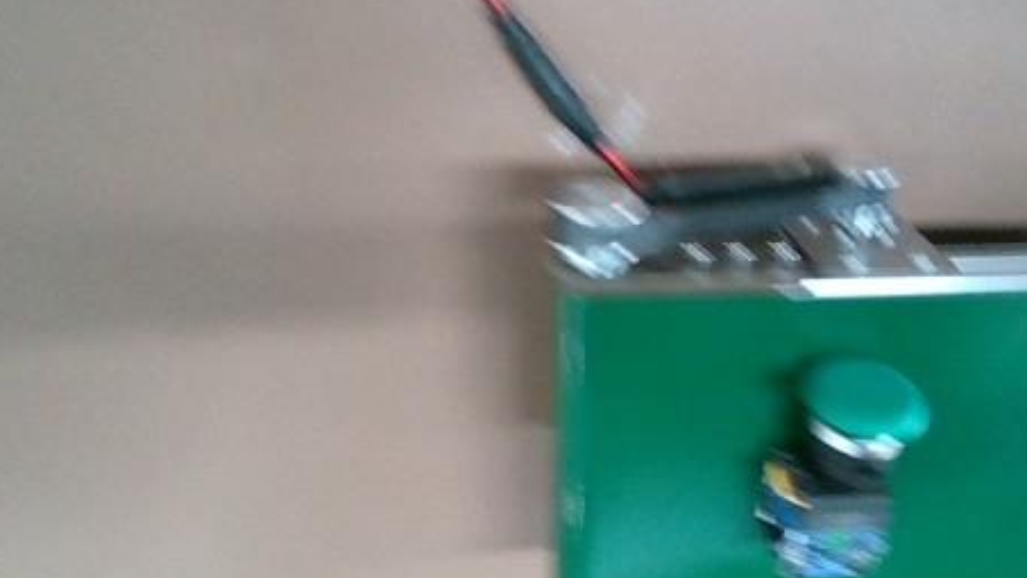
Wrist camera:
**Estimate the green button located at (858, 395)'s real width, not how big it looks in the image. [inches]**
1.1

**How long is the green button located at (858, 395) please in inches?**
1.7

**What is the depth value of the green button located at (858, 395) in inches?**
11.6

